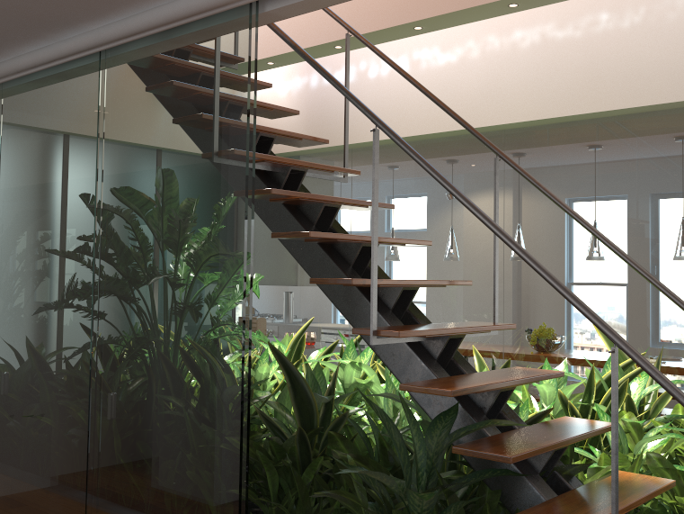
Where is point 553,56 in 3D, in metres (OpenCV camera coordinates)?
(1.19, -1.13, 4.49)

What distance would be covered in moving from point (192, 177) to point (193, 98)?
291 millimetres

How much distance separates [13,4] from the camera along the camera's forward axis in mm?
2906

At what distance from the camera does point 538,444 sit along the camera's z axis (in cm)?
248

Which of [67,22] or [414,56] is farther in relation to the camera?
[414,56]

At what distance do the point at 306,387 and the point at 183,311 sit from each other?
24.9 inches

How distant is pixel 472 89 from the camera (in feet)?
15.8

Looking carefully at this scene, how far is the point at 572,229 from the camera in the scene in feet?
14.9

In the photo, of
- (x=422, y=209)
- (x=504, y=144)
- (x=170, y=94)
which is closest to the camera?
(x=170, y=94)

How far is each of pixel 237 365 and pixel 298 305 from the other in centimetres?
323

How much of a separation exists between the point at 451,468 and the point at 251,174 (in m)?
1.30

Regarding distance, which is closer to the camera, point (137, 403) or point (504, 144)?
point (137, 403)

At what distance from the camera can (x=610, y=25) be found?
14.0ft

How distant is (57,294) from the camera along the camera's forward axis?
346 cm

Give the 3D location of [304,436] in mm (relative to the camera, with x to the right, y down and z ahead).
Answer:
(-141, 665, 2978)

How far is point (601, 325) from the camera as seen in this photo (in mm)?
2113

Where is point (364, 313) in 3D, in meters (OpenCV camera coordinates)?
(0.08, 0.21, 2.98)

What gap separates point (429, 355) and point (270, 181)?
3.47ft

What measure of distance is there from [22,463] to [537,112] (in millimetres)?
3247

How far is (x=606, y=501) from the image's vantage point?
2.46 m

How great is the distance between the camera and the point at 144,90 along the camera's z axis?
309cm

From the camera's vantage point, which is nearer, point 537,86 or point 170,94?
point 170,94

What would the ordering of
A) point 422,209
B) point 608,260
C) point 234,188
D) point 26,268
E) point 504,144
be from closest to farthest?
point 234,188, point 26,268, point 608,260, point 504,144, point 422,209
